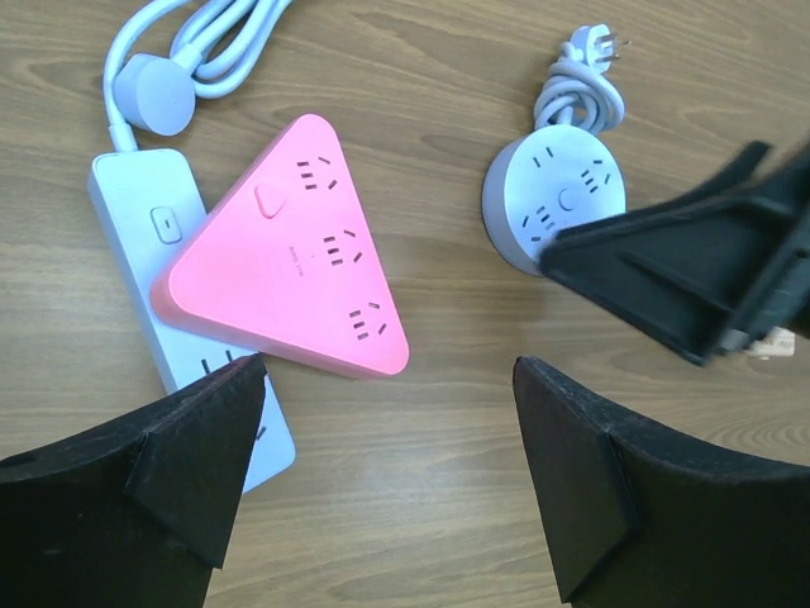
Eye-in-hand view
1. A scanner reads this picture one horizontal line at a time, beginning with the bottom line. Which of the three-pin plug at [595, 48] or the round white socket hub at [563, 190] does it reach first?
the round white socket hub
2. If the camera fired its flash, would the pink triangular power strip at [298, 260] catch more of that light than the three-pin plug at [595, 48]?
yes
3. For a person standing where the camera is and facing the same way, which hand, left or right, is farther from the three-pin plug at [595, 48]?
left
4. Suppose a sheet of paper hides the photo's right half. Would most of the three-pin plug at [595, 48] be hidden?
yes
5. If a bug swapped left and right in a detector, which object would it wrongly call the right one, the white rectangular strip at [139, 222] or the pink triangular power strip at [298, 260]?
the white rectangular strip
6. If a person has spotted the white rectangular strip at [139, 222], is looking leftward in the picture the right advice for finding the pink triangular power strip at [298, 260]?
no
